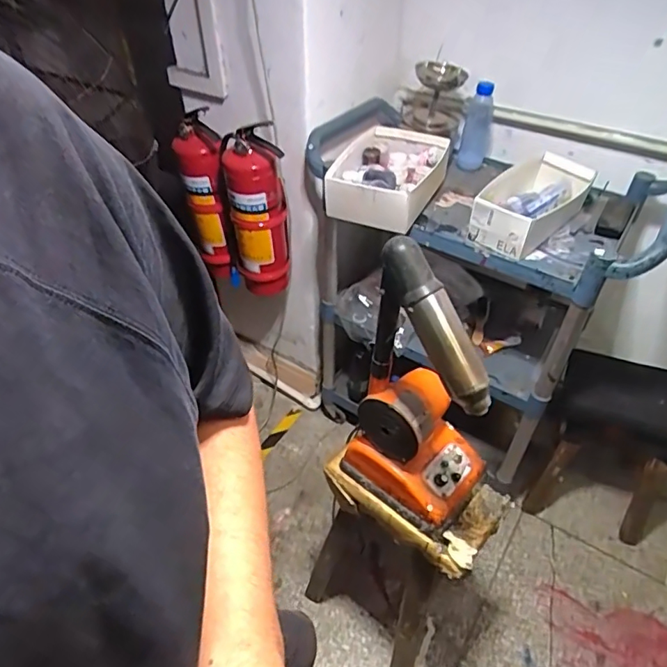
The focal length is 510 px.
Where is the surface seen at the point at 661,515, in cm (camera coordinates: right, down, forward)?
(97.6, 54.1, 152.7)

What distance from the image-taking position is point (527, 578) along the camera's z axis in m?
1.392

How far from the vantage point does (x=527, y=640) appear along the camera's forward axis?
4.169ft

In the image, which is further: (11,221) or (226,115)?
(226,115)

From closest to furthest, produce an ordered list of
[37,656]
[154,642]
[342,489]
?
1. [37,656]
2. [154,642]
3. [342,489]

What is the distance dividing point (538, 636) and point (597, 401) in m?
0.607

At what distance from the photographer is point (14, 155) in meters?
0.203

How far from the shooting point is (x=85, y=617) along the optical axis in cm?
19.2

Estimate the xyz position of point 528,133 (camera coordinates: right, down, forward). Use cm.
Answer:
(54.0, -55.5, 142.5)

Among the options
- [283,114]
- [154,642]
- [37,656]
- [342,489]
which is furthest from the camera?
[283,114]

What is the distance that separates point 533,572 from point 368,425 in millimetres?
828

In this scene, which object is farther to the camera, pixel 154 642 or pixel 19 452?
pixel 154 642

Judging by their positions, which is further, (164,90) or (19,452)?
(164,90)

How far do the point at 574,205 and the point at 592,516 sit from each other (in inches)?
36.10

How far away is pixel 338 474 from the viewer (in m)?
1.038

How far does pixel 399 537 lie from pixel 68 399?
0.878 metres

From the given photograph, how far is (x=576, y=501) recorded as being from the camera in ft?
5.119

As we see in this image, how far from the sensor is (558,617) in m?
1.316

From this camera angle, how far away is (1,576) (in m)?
0.172

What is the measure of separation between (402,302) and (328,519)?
103.3cm

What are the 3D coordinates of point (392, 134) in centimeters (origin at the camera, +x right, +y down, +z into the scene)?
(14.1, -47.7, 122.7)

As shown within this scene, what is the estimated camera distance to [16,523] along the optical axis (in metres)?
0.177
